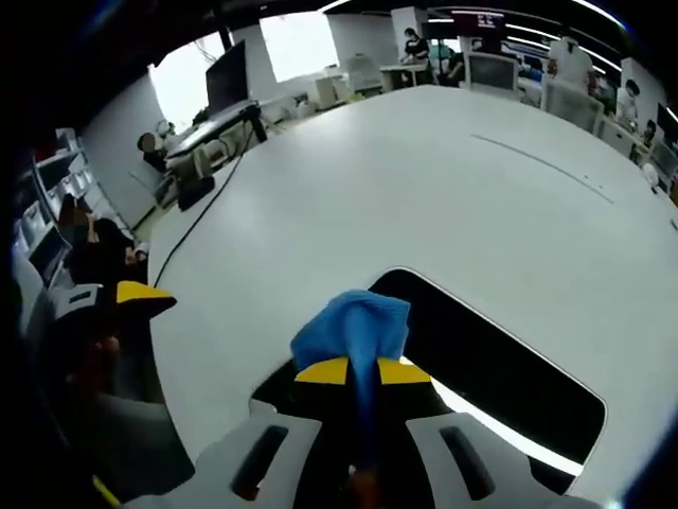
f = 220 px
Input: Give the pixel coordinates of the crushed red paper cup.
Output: not in frame
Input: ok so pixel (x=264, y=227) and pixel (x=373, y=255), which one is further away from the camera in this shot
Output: pixel (x=264, y=227)
